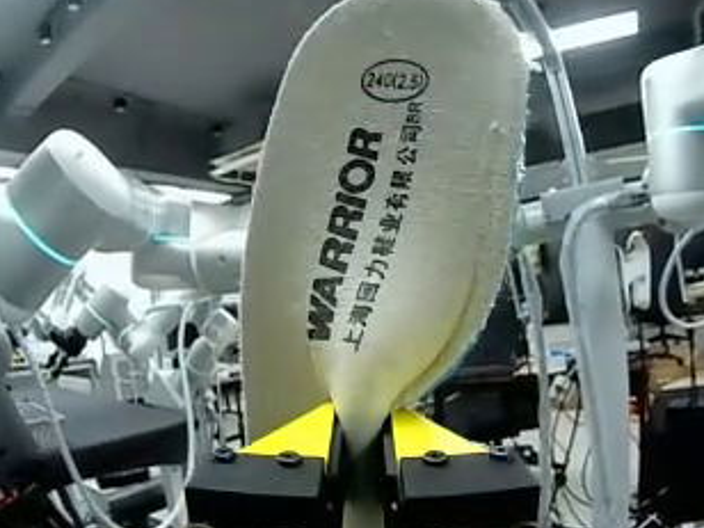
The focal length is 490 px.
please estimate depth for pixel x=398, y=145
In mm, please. 112 mm or so.
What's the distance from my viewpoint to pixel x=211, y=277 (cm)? Roughly 60.5 cm from the viewpoint.
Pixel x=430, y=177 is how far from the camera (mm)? About 110 mm from the camera.
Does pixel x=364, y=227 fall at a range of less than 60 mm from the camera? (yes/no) no
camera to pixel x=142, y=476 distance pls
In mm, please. About 1967 mm.
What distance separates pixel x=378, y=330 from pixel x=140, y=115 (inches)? Straight line: 212.3 in.
